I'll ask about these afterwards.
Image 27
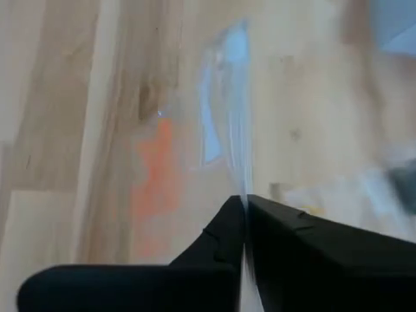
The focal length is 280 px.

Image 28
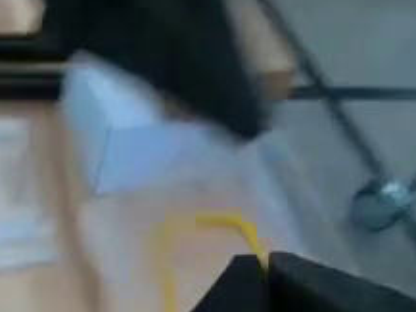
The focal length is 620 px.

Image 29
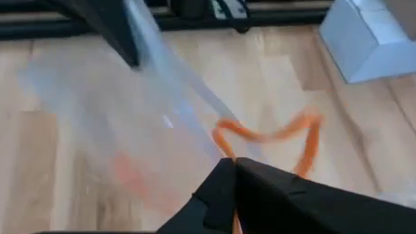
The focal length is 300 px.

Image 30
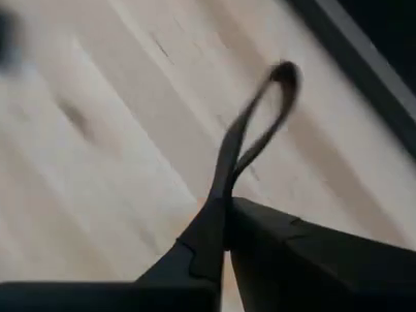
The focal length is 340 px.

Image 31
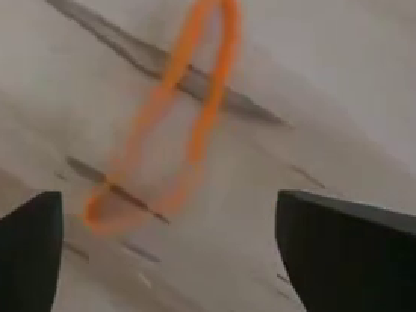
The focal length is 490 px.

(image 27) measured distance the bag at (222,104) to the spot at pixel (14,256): 22 cm
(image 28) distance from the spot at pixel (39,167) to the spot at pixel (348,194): 135 cm
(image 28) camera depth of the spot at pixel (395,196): 158 cm
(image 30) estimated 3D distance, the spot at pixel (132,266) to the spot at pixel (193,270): 22 cm
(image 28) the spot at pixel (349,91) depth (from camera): 216 cm
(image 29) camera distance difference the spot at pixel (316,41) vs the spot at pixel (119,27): 34 cm
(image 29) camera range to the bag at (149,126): 35 cm
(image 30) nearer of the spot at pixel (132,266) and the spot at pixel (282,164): the spot at pixel (132,266)
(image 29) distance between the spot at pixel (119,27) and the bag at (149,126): 25 cm
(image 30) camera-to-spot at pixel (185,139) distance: 29 cm
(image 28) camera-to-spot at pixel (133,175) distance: 51 cm
